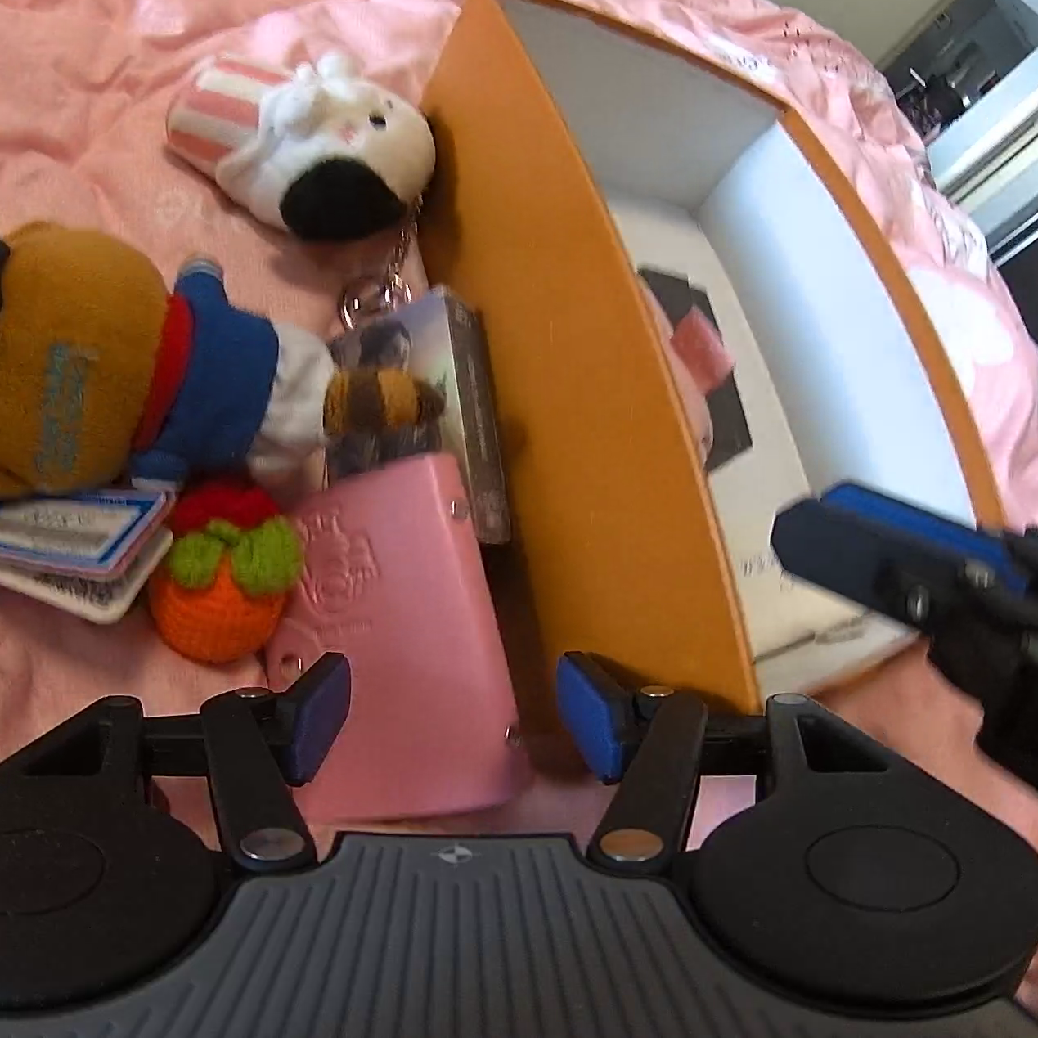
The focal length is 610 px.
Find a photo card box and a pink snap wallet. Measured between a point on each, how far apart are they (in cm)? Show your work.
Photo card box: pixel (460, 367), depth ≈ 18.9 cm
Pink snap wallet: pixel (402, 620), depth ≈ 16.4 cm
Difference in the image plane ≈ 7.7 cm
Depth difference = 18.9 − 16.4 = 2.5 cm
Straight-line distance = √(difference in the image plane² + depth difference²) = √(7.7² + 2.5²) = 8.1 cm
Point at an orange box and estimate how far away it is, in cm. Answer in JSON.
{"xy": [557, 343], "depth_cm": 16.3}
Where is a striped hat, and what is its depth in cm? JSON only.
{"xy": [217, 114], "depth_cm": 18.1}
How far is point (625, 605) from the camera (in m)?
0.143
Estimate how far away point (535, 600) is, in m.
0.180
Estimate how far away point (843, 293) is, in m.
0.265
